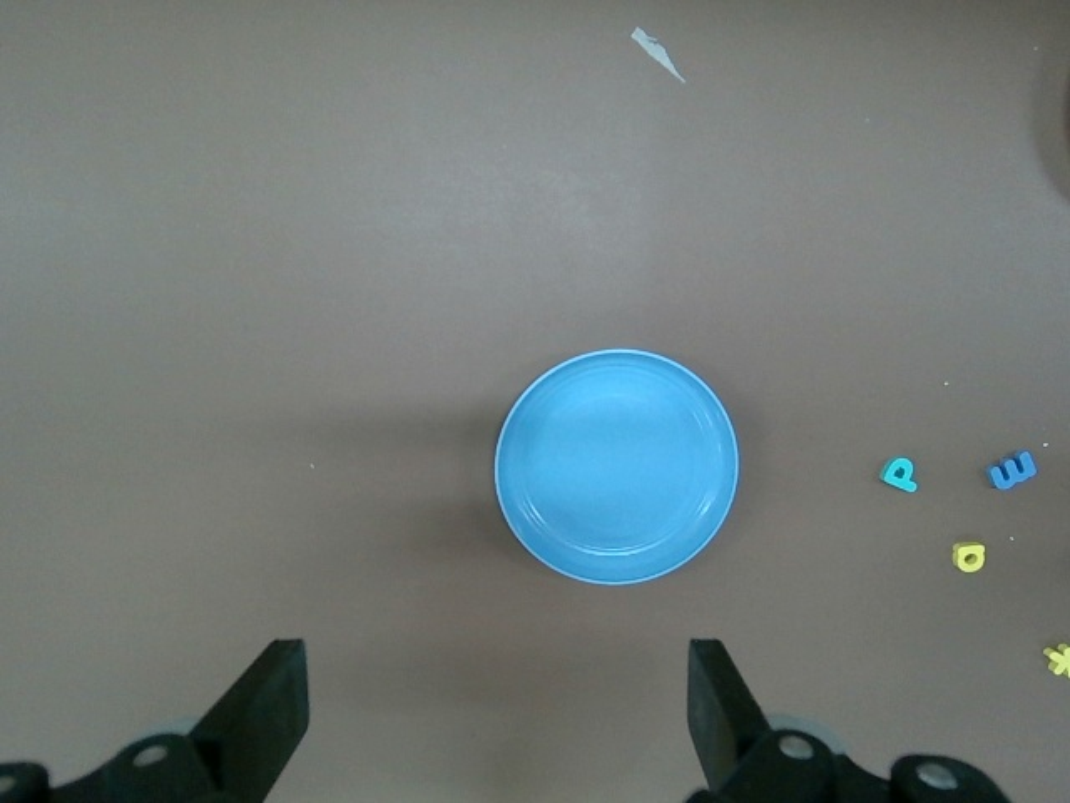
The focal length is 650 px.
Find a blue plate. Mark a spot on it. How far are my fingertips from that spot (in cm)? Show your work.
Where the fingertips would meet: pixel (499, 654), depth ≈ 16.4 cm
Blue plate: pixel (619, 455), depth ≈ 53.8 cm
Ahead = object depth - fingertip depth = 53.8 - 16.4 = 37.4 cm
Right of the fingertips ≈ 7.6 cm
Down from the fingertips ≈ -2.3 cm
Distance = sqrt(ahead^2 + right^2 + down^2) = sqrt(37.4^2 + 7.6^2 + (-2.3)^2) = 38.2 cm
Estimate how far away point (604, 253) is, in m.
0.518
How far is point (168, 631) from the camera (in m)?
0.561
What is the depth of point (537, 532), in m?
0.538
